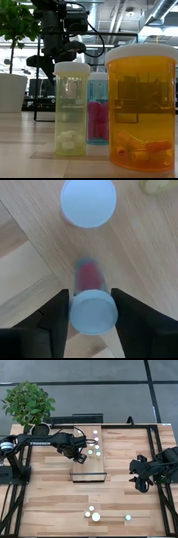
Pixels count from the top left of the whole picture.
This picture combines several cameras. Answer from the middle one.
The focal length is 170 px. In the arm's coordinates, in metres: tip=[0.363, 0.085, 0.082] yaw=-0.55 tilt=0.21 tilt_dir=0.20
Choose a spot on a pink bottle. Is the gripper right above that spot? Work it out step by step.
Pink bottle: pixel (89, 296)
Where the gripper would land: (89, 296)
Offset right in the picture ≈ -0.006 m
Offset up in the picture ≈ 0.009 m
Picture right, in the arm's axes = (cos(yaw), sin(yaw)) = (cos(-0.55), sin(-0.55)) = (0.853, -0.523)
Picture up, in the arm's axes = (-sin(yaw), cos(yaw)) = (0.523, 0.853)
Move = offset right × picture right + offset up × picture up = -0.006 × (0.853, -0.523) + 0.009 × (0.523, 0.853) = (0.000, 0.011) m
Target = tip + move = (0.363, 0.085) + (0.000, 0.011) = (0.363, 0.096) m
Distance to move = √(0.000² + 0.011²) = 0.011 m
Lined up (within 0.02 m)? 0.011 < 0.02, so yes
